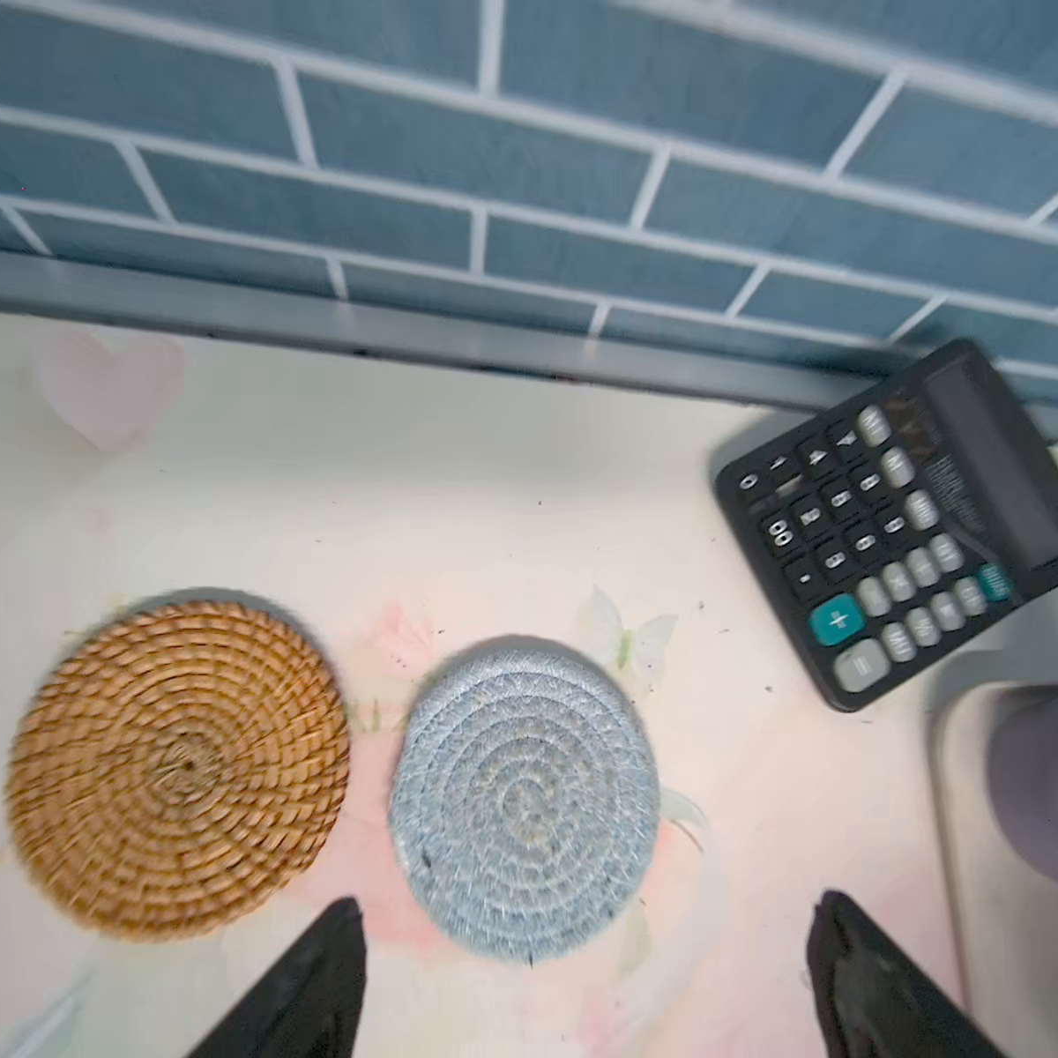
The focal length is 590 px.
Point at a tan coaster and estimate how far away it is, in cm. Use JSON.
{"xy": [178, 770], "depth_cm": 20.5}
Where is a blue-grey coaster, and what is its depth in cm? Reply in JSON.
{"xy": [526, 796], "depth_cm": 22.9}
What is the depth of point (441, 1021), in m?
0.210
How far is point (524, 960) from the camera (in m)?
0.220
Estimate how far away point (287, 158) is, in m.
0.215
